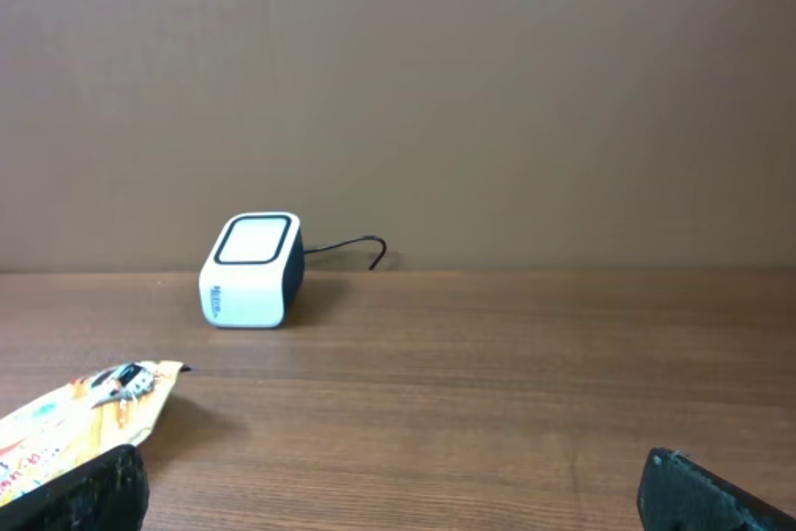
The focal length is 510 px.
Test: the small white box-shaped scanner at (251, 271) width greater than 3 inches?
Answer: yes
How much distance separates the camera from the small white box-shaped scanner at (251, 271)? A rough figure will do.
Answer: About 20 inches.
